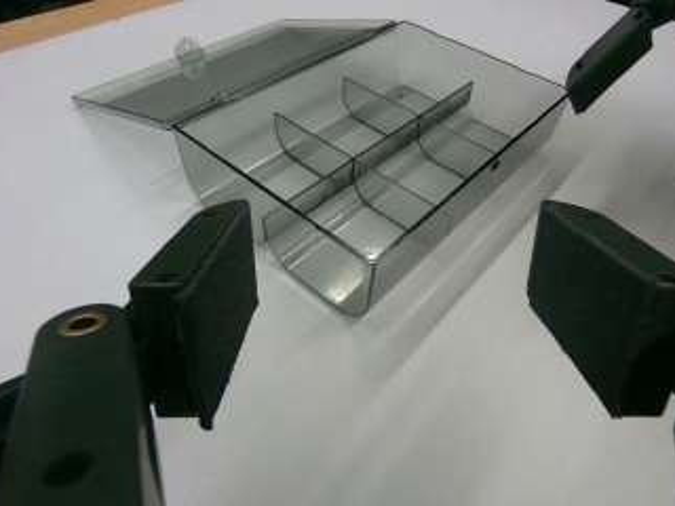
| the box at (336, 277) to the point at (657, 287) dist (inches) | 5.2 |
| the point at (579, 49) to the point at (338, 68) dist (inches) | 10.1 |
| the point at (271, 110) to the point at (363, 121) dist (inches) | 2.8 |
